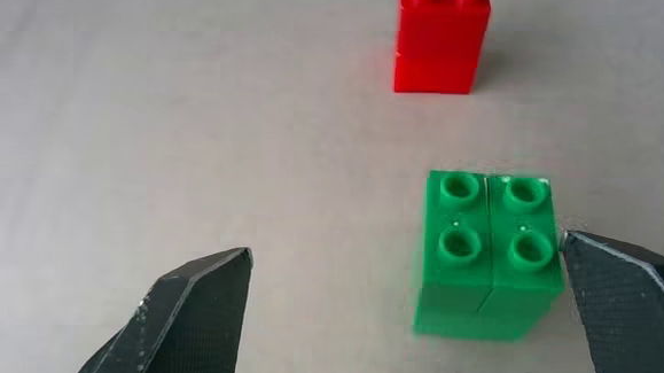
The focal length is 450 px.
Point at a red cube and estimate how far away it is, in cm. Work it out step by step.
Location: (442, 32)
Edges: (398, 22), (486, 28)
Span in pixels = sqrt((486 - 398)^2 + (28 - 22)^2) = 88 px
Physical span ≈ 3.0 cm
Distance from the camera = focal length * physical span / span in pixels = 450 * 3.0 / 88 = 15.3 cm
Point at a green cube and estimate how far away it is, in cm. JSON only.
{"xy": [487, 256], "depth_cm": 10.2}
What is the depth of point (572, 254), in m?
0.101
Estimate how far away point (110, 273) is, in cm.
13.1
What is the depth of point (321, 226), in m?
0.139
